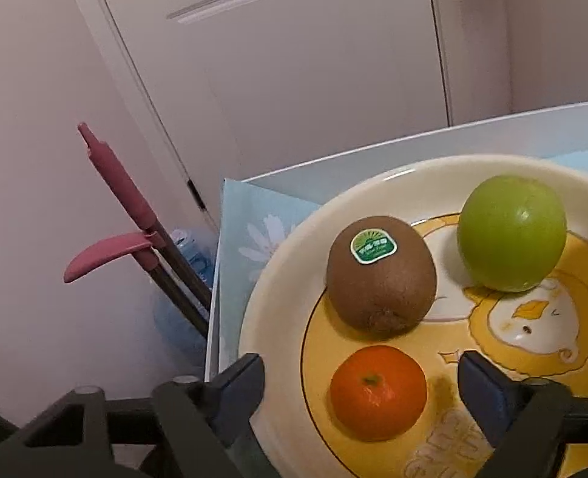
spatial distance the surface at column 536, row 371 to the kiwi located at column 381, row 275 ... 8 centimetres.
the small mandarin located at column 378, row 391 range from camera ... 16 centimetres.
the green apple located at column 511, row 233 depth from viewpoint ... 17 centimetres.
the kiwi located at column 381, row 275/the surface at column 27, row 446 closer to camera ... The surface at column 27, row 446.
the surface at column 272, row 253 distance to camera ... 24 centimetres.
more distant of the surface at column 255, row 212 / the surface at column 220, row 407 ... The surface at column 255, row 212.
